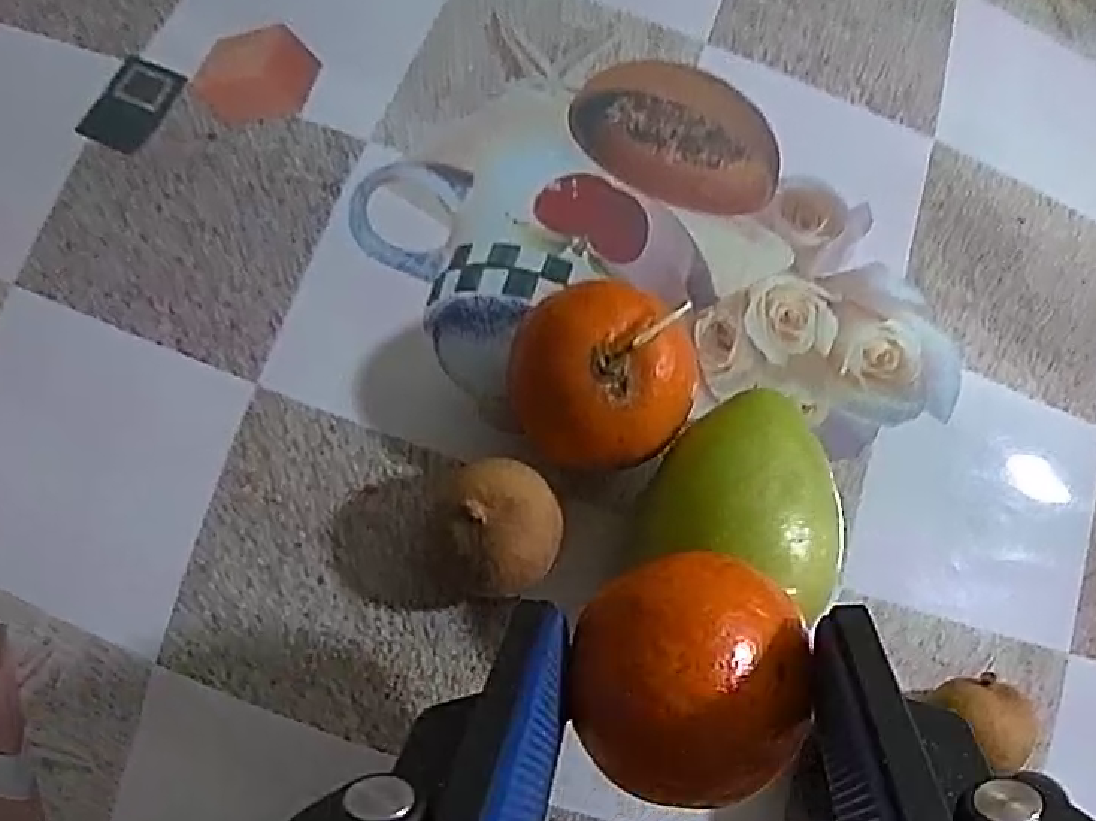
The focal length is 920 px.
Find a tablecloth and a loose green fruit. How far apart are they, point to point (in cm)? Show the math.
Tablecloth: at (99, 441), depth ≈ 16.6 cm
Loose green fruit: at (748, 493), depth ≈ 16.5 cm
Gap across the image ≈ 13.5 cm
Depth gap = 16.6 − 16.5 = 0.1 cm
Total distance = √(gap across the image² + depth gap²) = √(13.5² + 0.1²) = 13.5 cm
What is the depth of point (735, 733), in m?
0.113
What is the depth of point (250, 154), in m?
0.191
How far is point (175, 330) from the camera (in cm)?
17.7
